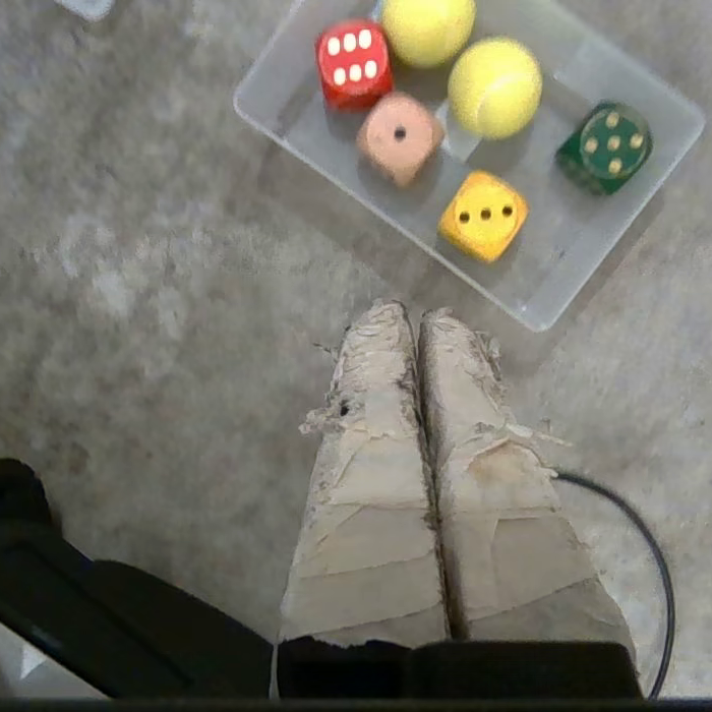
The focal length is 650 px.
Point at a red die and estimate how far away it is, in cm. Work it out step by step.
Location: (352, 57)
Endpoints: (318, 69), (389, 59)
Size in the image = √((389 - 318)² + (69 - 59)²) = 72 px
Actual size ≈ 4.9 cm
Depth = focal length · actual size / size in the image = 650 · 4.9 / 72 = 44.2 cm
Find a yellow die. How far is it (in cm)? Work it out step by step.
Location: (483, 217)
Endpoints: (462, 250), (505, 183)
Size in the image = √((505 - 462)² + (250 - 183)²) = 80 px
Actual size ≈ 5.4 cm
Depth = focal length · actual size / size in the image = 650 · 5.4 / 80 = 43.9 cm
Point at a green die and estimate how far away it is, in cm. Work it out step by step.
Location: (601, 156)
Endpoints: (580, 124), (634, 172)
Size in the image = √((634 - 580)² + (172 - 124)²) = 72 px
Actual size ≈ 5.0 cm
Depth = focal length · actual size / size in the image = 650 · 5.0 / 72 = 45.1 cm
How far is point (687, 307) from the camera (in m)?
0.502
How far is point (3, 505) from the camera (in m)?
0.481
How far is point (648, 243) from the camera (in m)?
0.498
